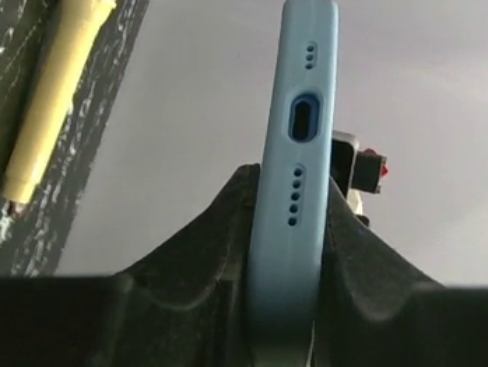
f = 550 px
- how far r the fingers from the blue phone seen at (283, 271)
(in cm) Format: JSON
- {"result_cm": 6.4}
